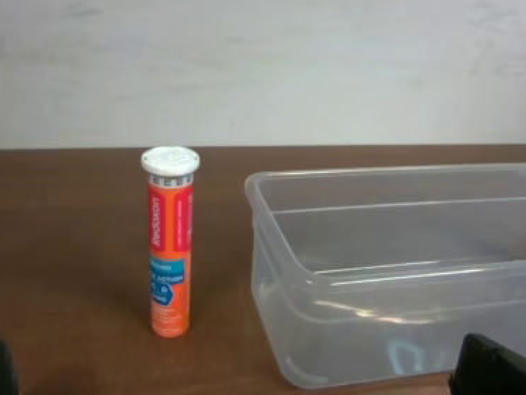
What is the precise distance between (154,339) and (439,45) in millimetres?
566

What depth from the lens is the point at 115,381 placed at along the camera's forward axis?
0.288m

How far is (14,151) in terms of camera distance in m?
0.566

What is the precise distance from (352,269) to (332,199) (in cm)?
8.1

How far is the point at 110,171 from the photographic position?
541 mm

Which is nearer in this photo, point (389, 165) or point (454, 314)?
point (454, 314)

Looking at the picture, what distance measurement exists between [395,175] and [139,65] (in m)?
0.360

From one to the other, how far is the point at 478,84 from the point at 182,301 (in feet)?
1.956

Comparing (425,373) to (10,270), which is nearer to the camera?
(425,373)

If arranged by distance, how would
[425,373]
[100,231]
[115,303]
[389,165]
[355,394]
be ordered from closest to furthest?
[355,394] < [425,373] < [115,303] < [100,231] < [389,165]

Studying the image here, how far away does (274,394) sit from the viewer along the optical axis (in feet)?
0.966

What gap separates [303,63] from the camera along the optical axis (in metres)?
0.620

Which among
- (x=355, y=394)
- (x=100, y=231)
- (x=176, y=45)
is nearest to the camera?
(x=355, y=394)

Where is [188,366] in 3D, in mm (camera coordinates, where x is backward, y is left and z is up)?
(-306, 51, -114)

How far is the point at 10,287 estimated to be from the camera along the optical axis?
35.2 cm

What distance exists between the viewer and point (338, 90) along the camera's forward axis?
2.137ft

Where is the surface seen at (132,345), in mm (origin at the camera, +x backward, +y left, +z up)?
(-316, 92, -104)

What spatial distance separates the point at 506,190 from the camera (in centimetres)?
41.3

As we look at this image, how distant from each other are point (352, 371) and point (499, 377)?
0.762 ft

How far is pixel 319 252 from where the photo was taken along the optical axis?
1.276 feet

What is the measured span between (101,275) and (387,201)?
0.810 feet

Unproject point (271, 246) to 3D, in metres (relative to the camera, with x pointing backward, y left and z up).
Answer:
(-0.276, -0.005, -0.030)

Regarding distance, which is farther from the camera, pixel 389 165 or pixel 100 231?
pixel 389 165
